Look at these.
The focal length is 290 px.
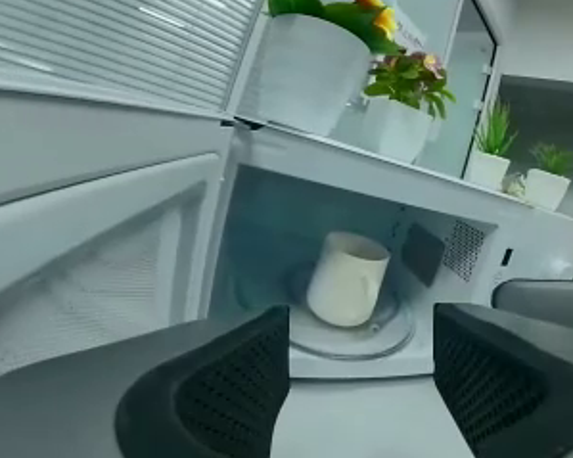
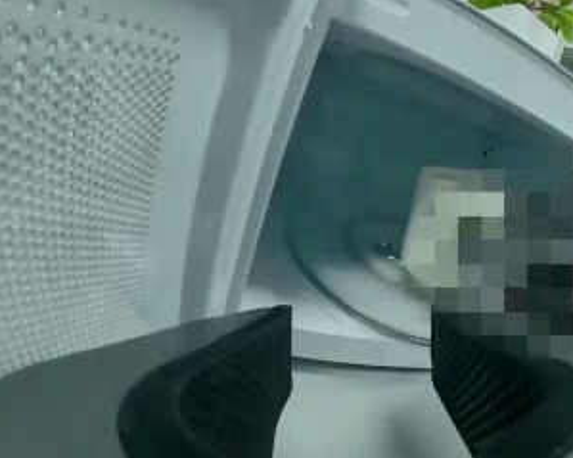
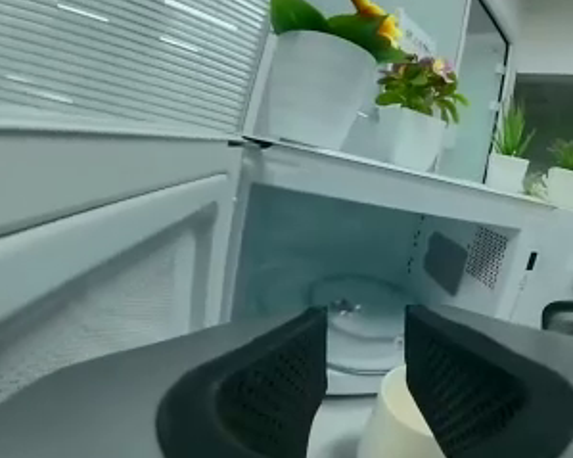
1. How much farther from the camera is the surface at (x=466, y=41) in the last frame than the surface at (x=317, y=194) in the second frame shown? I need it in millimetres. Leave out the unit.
1004
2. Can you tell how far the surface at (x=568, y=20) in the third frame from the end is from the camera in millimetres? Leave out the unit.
1283
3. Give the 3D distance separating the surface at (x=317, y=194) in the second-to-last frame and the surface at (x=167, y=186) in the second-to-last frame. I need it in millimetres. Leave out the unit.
338
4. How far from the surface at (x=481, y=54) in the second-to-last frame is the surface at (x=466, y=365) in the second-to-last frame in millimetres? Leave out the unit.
140
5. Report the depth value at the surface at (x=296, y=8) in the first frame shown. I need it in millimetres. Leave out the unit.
212
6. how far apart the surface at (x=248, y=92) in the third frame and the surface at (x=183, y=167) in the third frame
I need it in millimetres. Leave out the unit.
793
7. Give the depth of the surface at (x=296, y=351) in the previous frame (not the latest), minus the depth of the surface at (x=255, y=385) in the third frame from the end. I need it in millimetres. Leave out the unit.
111
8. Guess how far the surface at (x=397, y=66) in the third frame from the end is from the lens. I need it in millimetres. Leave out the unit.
287
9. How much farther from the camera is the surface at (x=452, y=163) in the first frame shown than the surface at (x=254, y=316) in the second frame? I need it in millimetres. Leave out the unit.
1888
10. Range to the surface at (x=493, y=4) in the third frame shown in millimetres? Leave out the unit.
1311
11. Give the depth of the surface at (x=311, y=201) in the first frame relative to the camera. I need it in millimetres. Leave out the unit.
511
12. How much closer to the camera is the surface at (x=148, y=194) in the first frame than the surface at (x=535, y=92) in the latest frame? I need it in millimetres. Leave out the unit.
1807
